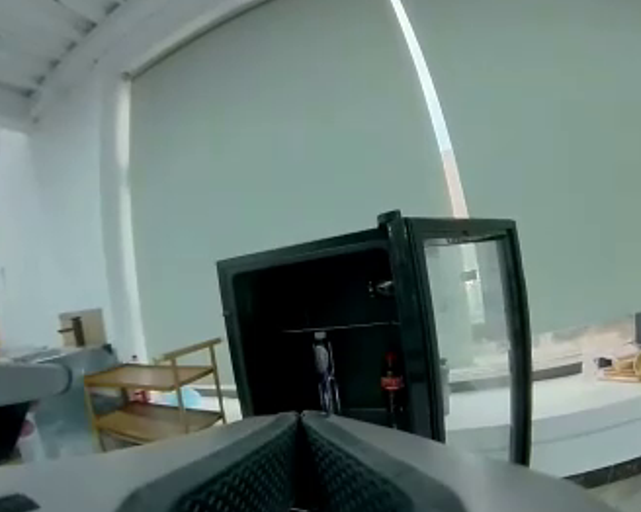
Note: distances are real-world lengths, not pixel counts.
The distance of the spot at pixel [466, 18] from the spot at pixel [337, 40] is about 61.6 centimeters.
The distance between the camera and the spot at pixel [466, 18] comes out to 107.8 centimeters.
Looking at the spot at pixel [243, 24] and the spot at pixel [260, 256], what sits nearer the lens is the spot at pixel [260, 256].
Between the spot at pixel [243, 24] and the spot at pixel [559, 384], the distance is 236.2 centimeters.
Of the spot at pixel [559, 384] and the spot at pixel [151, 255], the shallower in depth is the spot at pixel [559, 384].
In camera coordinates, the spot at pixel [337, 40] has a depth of 125.1 centimeters.
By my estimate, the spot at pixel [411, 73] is 115.6 centimeters from the camera.
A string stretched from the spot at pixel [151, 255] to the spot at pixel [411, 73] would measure 162.2 centimeters.
